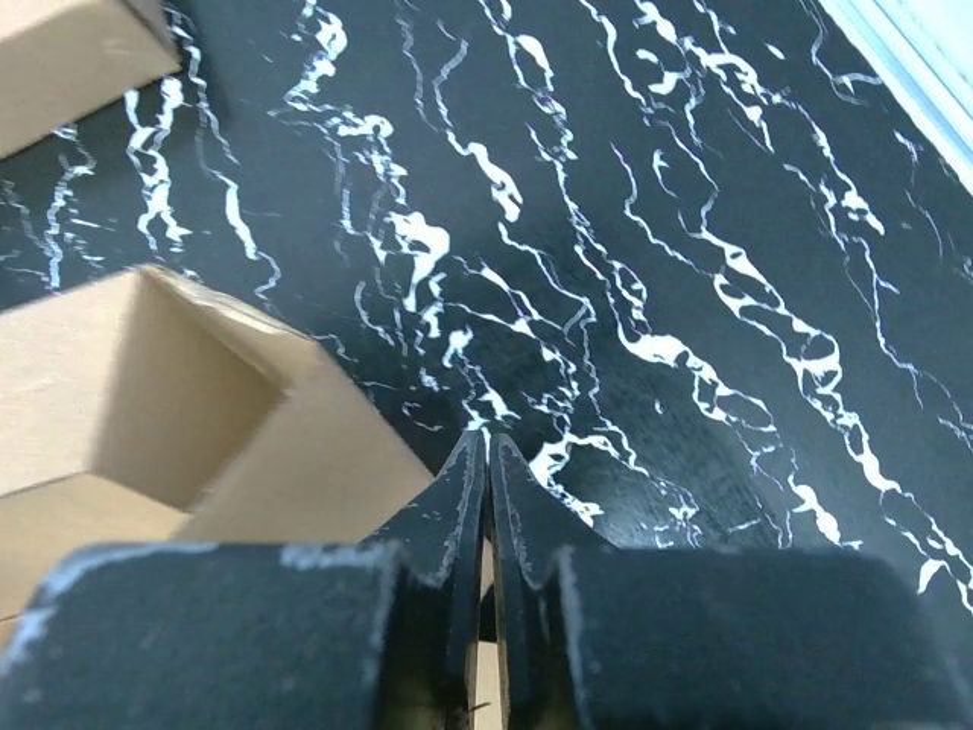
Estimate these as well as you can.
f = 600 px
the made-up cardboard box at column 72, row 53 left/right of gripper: left
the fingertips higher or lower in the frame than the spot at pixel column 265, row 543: higher
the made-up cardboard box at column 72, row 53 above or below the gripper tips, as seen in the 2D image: above
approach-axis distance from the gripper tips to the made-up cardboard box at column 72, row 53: 27.2 centimetres
